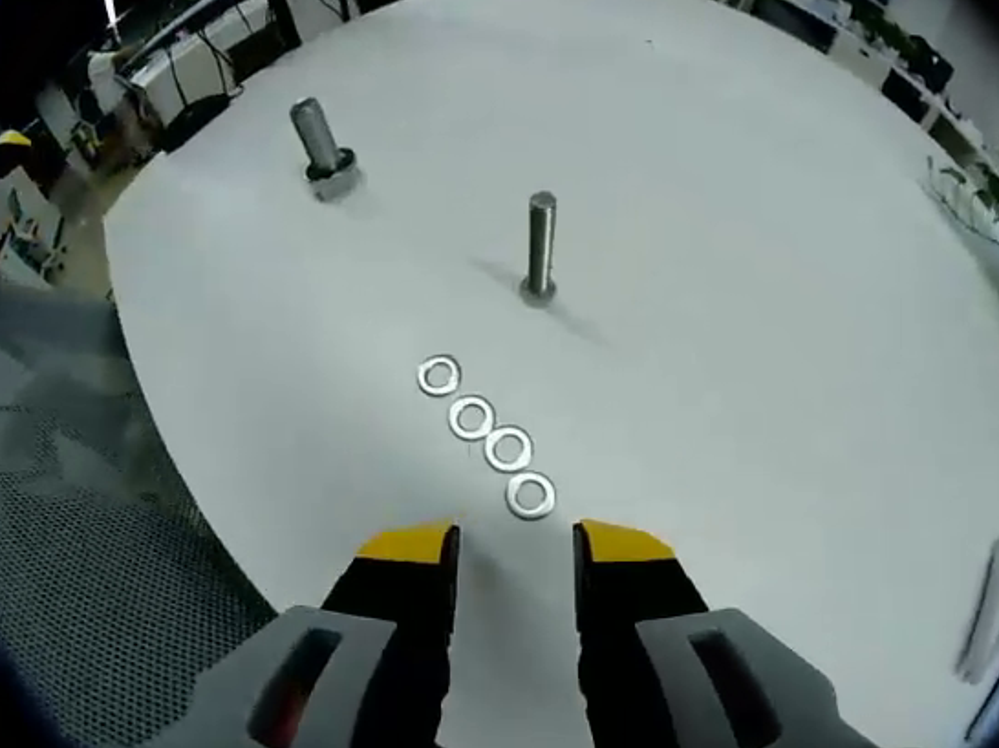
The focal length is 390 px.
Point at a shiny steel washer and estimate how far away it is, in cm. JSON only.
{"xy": [520, 480], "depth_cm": 14.3}
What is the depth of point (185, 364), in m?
0.176
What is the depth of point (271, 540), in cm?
13.5
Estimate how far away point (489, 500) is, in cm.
14.1
